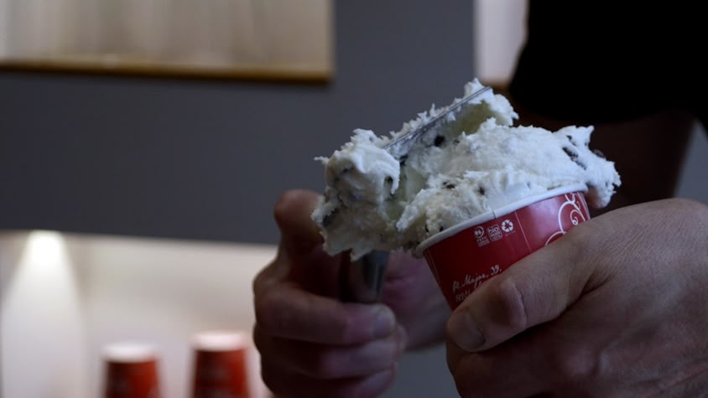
How long is the red paper cup at <499, 238>, measured along its longest visible side?
A. 1.4 centimeters
B. 7.9 centimeters
C. 4.5 centimeters
D. 2.5 centimeters
Answer: B. 7.9 centimeters
The length of the cup rim at <497, 213> is what?
A. 4.2 centimeters
B. 15.9 centimeters
C. 8.2 centimeters
Answer: C. 8.2 centimeters
Give the depth of the red paper cup at <499, 238> relative to the camera.
A. 133.3 centimeters
B. 238.2 centimeters
C. 74.6 centimeters
D. 425.5 centimeters
Answer: C. 74.6 centimeters
